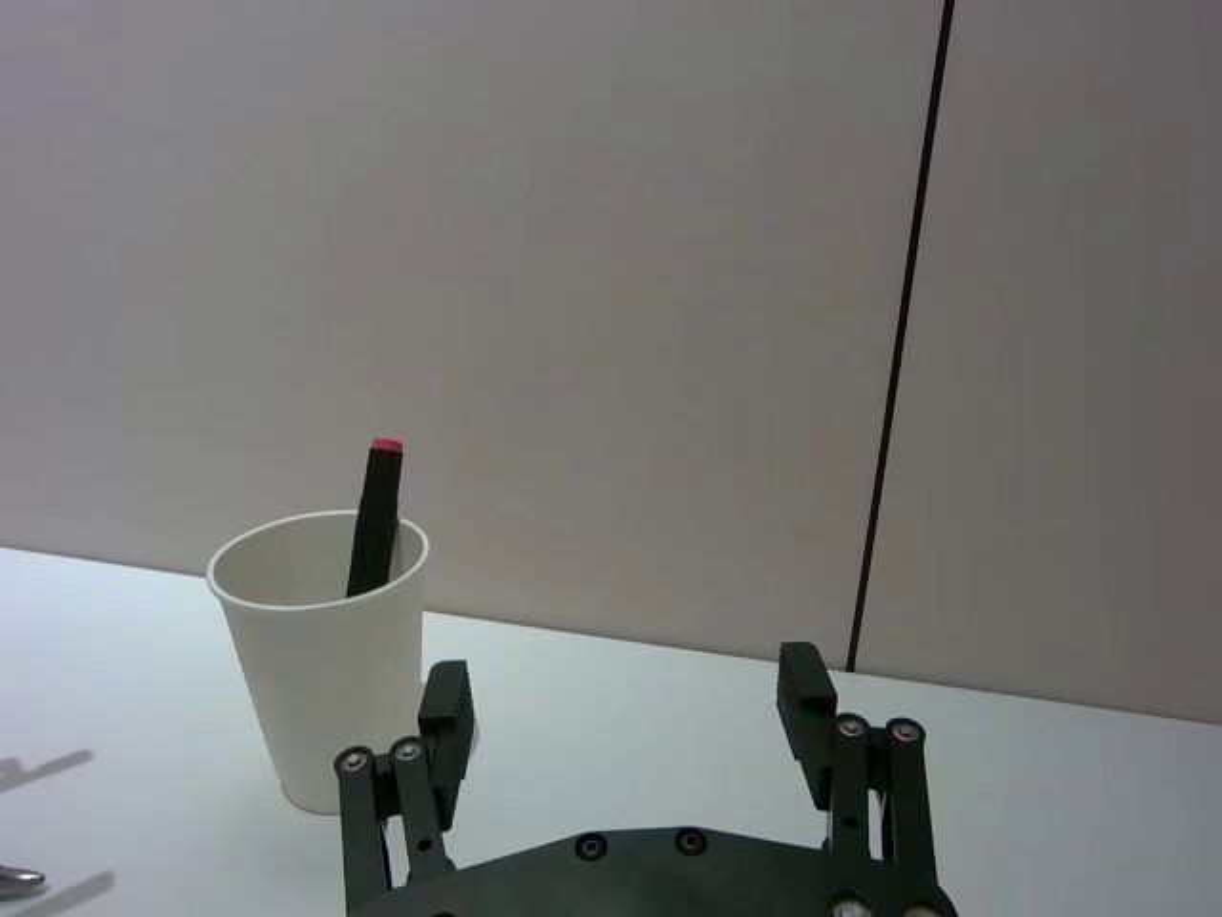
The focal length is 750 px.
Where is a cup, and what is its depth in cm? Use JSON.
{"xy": [319, 661], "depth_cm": 28.9}
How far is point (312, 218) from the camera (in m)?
0.415
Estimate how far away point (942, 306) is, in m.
0.363
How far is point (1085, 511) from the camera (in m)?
0.383
